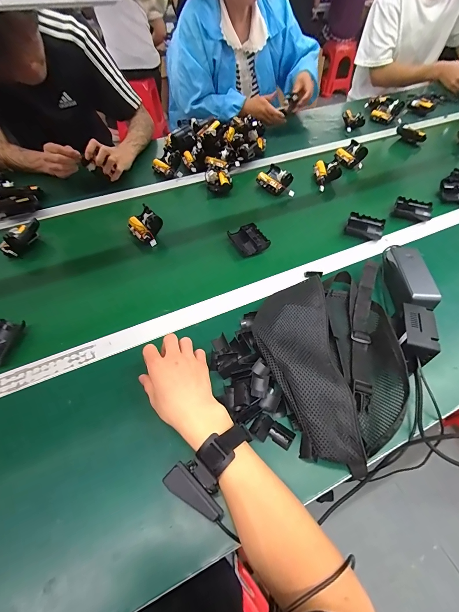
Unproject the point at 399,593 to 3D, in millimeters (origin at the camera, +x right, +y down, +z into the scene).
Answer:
(482, 814, 822)

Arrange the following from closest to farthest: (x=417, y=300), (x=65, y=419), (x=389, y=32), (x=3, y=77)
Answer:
(x=65, y=419), (x=417, y=300), (x=3, y=77), (x=389, y=32)

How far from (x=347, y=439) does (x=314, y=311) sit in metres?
0.181

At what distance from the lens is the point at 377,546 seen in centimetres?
88.3

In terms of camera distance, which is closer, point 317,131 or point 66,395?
point 66,395

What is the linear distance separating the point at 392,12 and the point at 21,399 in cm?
167.9

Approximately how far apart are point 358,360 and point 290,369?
13.3 cm

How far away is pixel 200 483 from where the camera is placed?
32.0cm

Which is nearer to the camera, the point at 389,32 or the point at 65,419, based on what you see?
the point at 65,419

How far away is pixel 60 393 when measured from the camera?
0.423 metres

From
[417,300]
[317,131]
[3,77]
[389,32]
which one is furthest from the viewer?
[389,32]

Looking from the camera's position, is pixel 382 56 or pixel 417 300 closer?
pixel 417 300

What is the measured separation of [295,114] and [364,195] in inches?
21.05

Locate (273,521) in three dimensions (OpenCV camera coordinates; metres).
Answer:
(0.044, 0.216, 0.291)

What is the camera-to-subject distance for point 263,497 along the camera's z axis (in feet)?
0.990

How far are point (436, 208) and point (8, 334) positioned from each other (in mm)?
971

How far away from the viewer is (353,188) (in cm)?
81.1

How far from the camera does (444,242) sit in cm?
63.6

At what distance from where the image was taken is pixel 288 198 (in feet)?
2.455

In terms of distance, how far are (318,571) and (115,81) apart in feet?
3.931

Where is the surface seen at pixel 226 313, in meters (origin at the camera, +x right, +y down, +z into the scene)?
(-0.006, 0.014, 0.515)

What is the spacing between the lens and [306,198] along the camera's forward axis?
757 mm

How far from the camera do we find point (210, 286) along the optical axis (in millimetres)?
679
